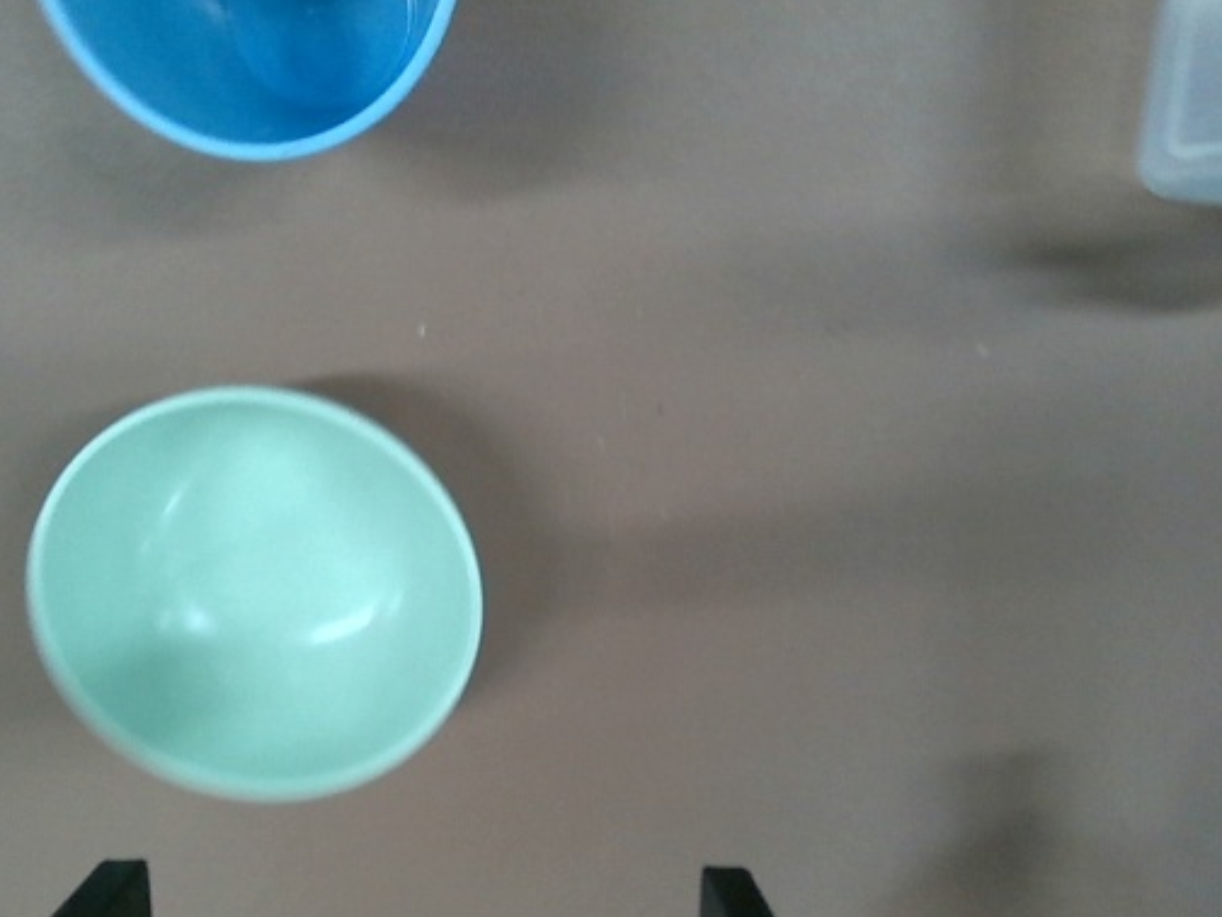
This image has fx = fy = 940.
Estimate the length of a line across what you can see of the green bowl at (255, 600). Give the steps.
True span ≈ 13.6 cm
Edges: (27, 594), (481, 594)
Span in pixels = 481 - 27 = 454 px
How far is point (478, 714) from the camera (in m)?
0.364
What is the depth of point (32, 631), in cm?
34.4
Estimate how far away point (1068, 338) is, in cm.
31.4
